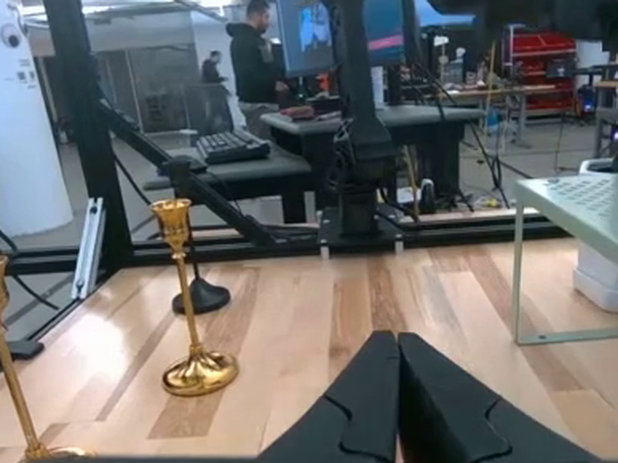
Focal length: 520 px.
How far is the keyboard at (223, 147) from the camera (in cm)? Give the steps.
Actual span ≈ 16.7 cm
Edges: (199, 151), (267, 142)
Apparent span = √((267 - 199)² + (151 - 142)²) = 69 px
Distance = focal length · actual span / apparent span = 520 · 16.7 / 69 = 125.9 cm
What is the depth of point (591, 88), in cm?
445.6
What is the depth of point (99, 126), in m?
0.699
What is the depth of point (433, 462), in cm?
7.3
